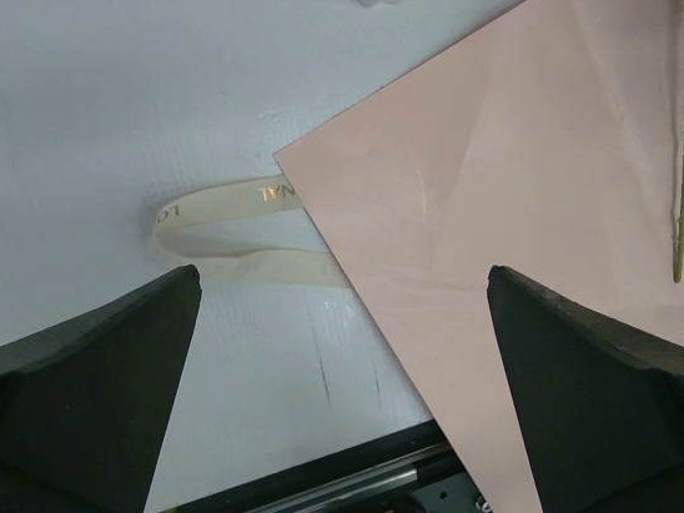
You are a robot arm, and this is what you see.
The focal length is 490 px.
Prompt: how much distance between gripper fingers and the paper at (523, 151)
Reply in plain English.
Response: From the fingertips, the distance to the paper at (523, 151) comes to 0.290 m.

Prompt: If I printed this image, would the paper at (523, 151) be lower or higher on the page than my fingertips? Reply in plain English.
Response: The paper at (523, 151) is higher in the image.

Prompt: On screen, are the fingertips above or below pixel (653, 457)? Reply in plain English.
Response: The fingertips appear above pixel (653, 457) in the frame.

